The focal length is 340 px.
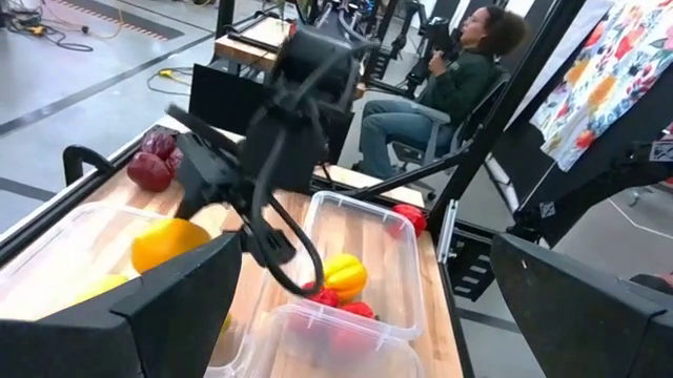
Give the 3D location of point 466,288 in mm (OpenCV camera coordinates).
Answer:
(363, 274, 965)

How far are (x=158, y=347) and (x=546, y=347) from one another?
8.9cm

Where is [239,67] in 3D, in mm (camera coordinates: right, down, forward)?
(-524, -656, 1789)

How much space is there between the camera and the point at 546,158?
3.042 m

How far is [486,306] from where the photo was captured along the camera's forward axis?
205.1 centimetres

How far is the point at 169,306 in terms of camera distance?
69 millimetres

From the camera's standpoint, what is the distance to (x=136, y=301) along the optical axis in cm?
6.3

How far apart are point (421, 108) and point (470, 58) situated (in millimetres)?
421

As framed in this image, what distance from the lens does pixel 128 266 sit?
1.786 feet

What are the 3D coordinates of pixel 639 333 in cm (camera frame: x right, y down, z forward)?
(5.4, 2.5, 6.0)

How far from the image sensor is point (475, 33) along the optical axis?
2042 mm

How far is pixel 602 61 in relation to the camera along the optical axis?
2815 millimetres

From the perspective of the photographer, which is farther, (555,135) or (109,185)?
(555,135)

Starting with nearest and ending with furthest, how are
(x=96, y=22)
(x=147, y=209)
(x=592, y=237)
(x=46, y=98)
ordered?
(x=147, y=209)
(x=46, y=98)
(x=592, y=237)
(x=96, y=22)

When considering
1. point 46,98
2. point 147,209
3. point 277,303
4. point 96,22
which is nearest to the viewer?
point 277,303

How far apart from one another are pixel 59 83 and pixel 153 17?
240.3cm

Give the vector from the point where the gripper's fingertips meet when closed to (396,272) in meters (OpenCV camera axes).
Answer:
(0.114, 0.152, 0.613)

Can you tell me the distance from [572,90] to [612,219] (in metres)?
1.195

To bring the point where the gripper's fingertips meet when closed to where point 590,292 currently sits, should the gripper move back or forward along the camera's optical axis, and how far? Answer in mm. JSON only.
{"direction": "back", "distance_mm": 40}

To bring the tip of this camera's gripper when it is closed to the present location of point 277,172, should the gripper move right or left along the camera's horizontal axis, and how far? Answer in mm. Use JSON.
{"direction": "left", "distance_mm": 60}

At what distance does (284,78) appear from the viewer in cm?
32.1

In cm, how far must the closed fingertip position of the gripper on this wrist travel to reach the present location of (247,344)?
30.0

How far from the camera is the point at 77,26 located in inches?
136.99

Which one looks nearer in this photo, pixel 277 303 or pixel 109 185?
pixel 277 303

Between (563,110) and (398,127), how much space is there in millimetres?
1892

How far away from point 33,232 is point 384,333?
0.557 metres

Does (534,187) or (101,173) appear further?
(534,187)
